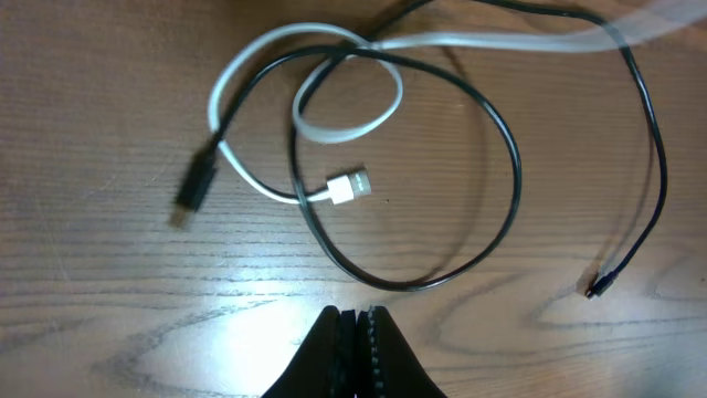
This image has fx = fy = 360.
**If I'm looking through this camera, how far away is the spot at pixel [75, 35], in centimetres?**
17.2 centimetres

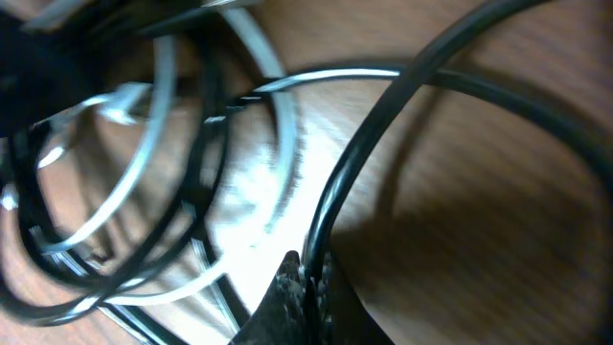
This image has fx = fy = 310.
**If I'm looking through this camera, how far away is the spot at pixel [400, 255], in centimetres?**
8.8 centimetres

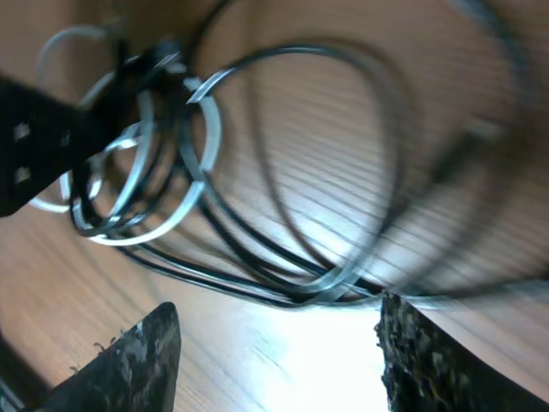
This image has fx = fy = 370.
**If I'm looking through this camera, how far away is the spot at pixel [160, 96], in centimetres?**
20.5 centimetres

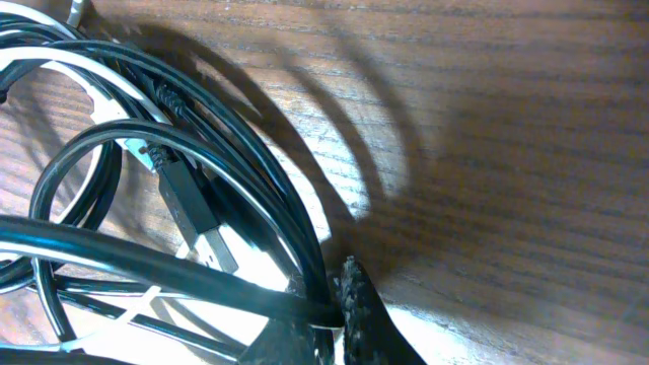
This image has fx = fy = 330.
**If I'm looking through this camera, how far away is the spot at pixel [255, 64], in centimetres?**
9.2 centimetres

